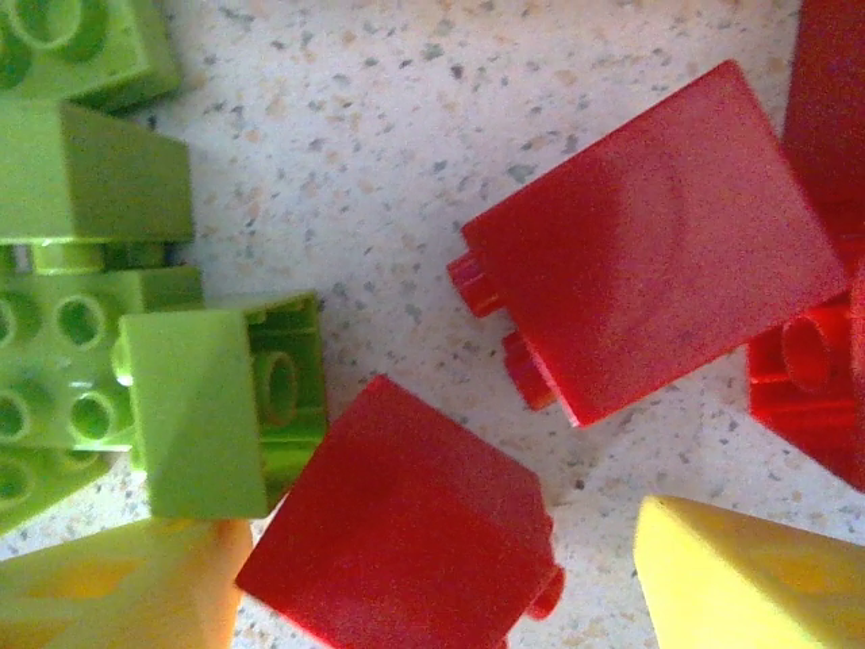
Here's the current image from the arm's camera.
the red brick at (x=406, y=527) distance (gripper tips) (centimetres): 1.9
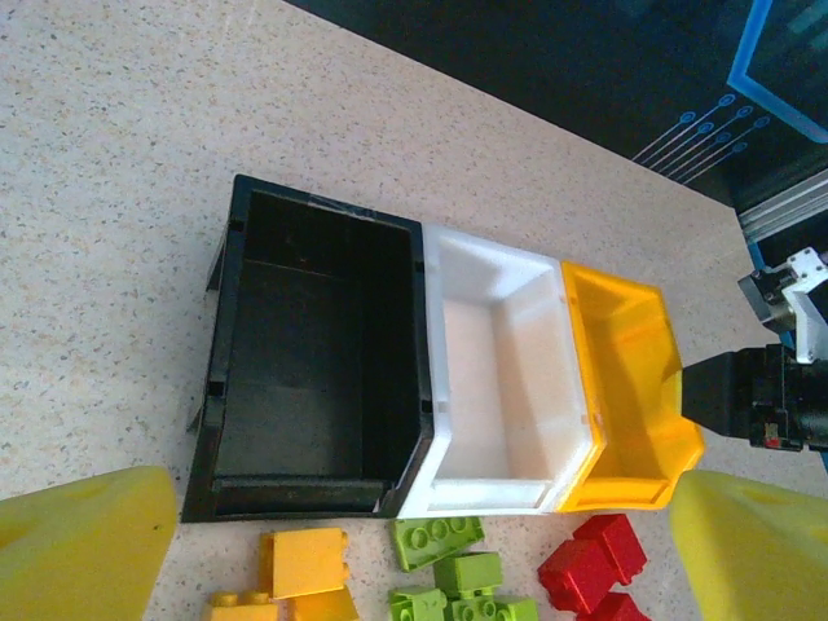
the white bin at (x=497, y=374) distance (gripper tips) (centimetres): 32.1
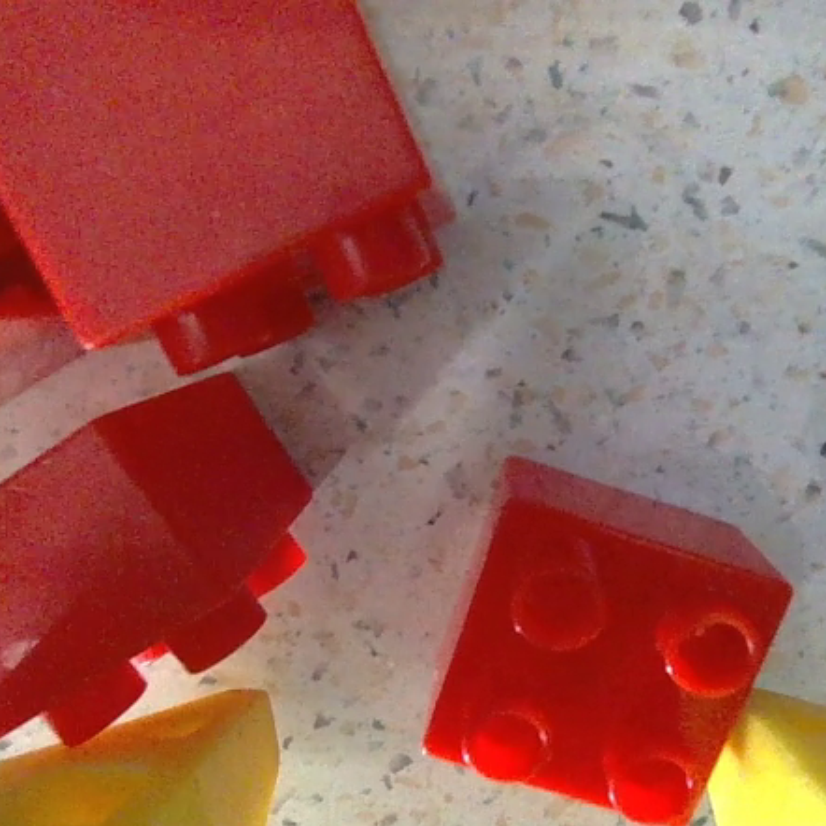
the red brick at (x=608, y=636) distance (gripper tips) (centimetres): 2.5
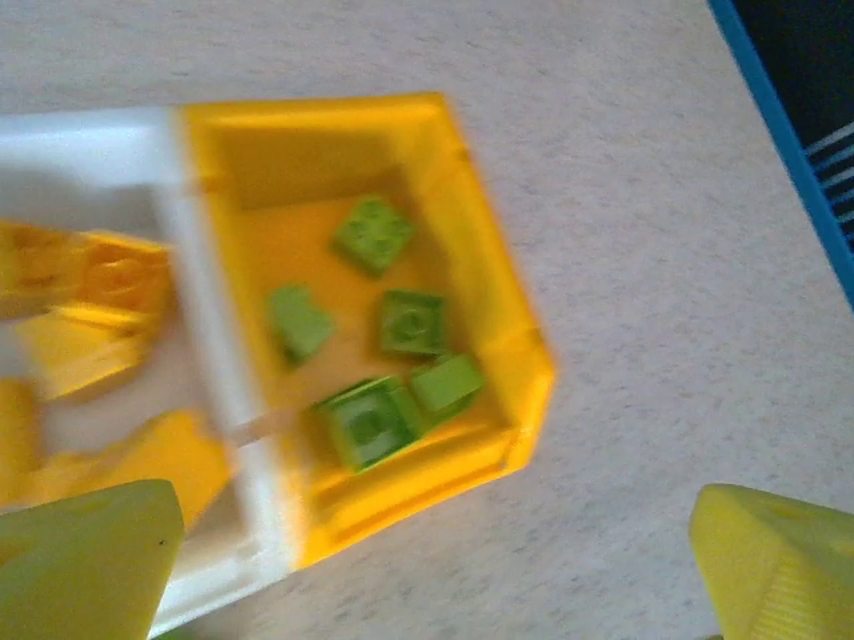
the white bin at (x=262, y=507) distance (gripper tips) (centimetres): 10.0
